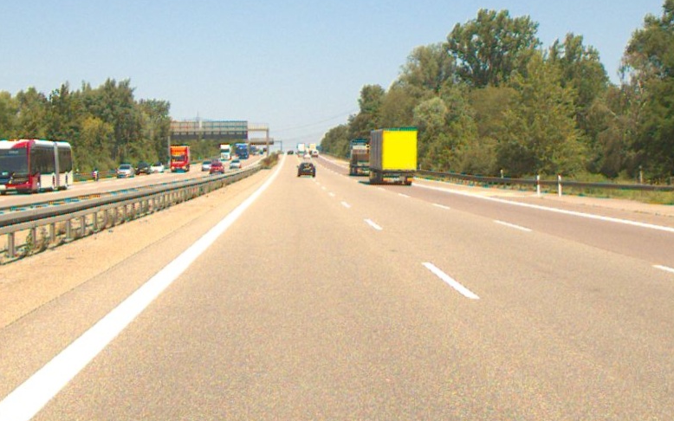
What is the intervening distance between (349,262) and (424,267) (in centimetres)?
126

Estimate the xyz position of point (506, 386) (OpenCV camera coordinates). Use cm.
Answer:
(119, 118, 988)

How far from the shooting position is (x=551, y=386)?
1003 centimetres

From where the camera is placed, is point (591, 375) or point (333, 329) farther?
point (333, 329)

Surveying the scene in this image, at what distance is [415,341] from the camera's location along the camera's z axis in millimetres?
12345

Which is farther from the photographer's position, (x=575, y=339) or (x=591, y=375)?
(x=575, y=339)

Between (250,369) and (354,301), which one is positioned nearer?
(250,369)

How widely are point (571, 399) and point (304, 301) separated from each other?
22.9 feet

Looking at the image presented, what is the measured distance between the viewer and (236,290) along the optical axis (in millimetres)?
17310

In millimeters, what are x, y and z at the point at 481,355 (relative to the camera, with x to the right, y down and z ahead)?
(1179, 1129, 11473)

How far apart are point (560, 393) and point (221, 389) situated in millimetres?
2324

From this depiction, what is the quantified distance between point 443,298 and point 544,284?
2.80 meters

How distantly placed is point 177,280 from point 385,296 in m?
3.51

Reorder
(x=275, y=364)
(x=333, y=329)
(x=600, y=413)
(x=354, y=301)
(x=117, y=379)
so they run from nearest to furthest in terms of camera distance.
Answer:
(x=600, y=413) < (x=117, y=379) < (x=275, y=364) < (x=333, y=329) < (x=354, y=301)

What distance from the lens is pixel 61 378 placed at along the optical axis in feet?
33.1

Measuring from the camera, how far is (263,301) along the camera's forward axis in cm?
1598

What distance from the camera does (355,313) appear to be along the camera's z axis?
1474cm

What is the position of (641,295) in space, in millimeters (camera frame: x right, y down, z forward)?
(3715, 992, 17117)

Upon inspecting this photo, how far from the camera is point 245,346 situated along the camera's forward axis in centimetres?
1195

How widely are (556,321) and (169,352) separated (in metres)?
4.46

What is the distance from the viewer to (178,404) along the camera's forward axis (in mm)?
9012

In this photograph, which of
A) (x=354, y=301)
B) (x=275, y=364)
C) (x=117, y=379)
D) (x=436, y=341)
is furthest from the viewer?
(x=354, y=301)

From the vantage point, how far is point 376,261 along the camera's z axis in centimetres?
2278
